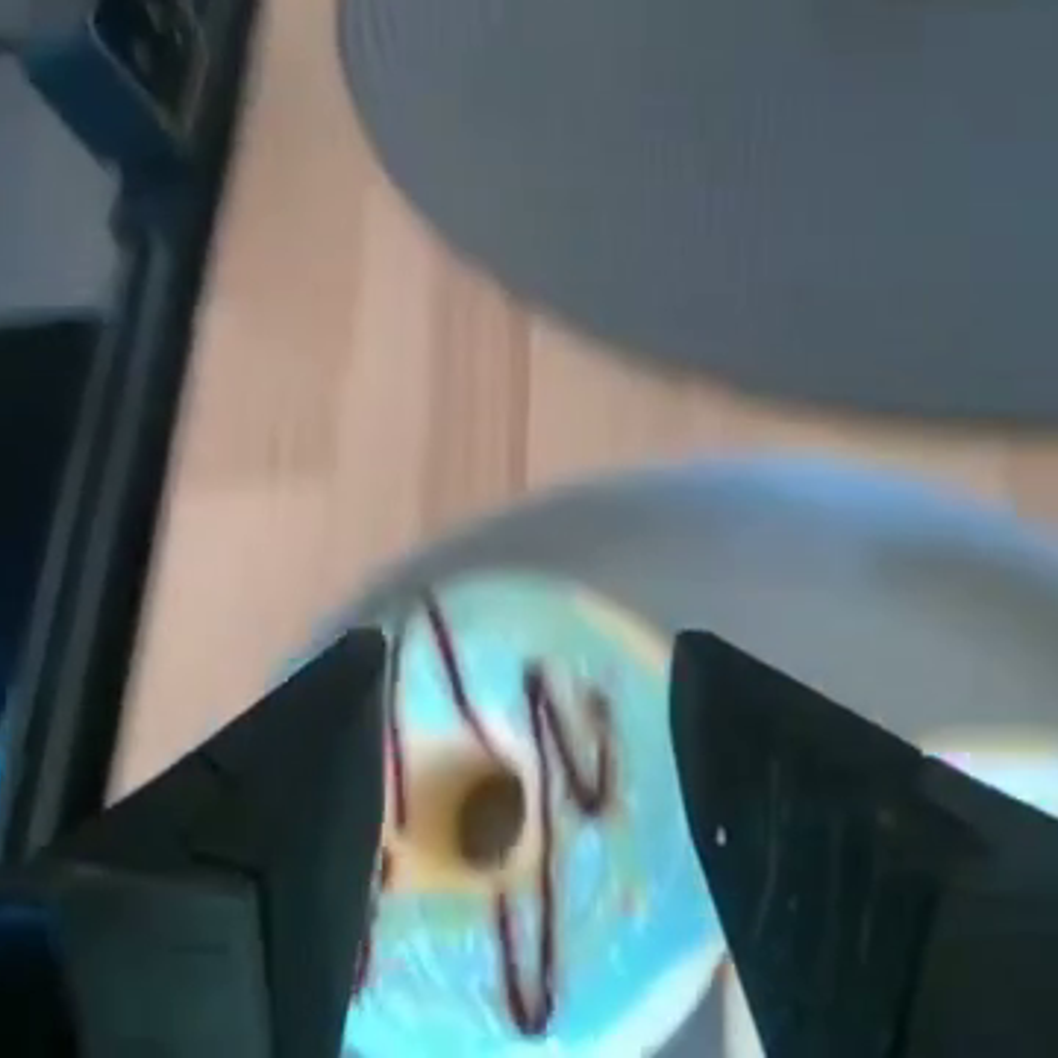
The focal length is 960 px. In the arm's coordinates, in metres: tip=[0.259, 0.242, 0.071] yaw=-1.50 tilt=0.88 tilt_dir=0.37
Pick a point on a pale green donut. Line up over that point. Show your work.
Pale green donut: at (483, 794)
Where the gripper would land: (611, 766)
Gap right in the image ≈ -0.019 m
Gap up in the image ≈ -0.004 m
Image right, in the arm's axes = (cos(yaw), sin(yaw)) = (cos(-1.50), sin(-1.50)) = (0.071, -0.997)
Image up, in the arm's axes = (-sin(yaw), cos(yaw)) = (0.997, 0.071)
Move = gap right × image right + gap up × image up = -0.019 × (0.071, -0.997) + (-0.004) × (0.997, 0.071) = (-0.005, 0.019) m
Target = tip + move = (0.259, 0.242) + (-0.005, 0.019) = (0.254, 0.261) m
Distance to move = √((-0.005)² + 0.019²) = 0.01965 m
Already lined up (within 0.02 m)? 0.01965 < 0.02, so yes
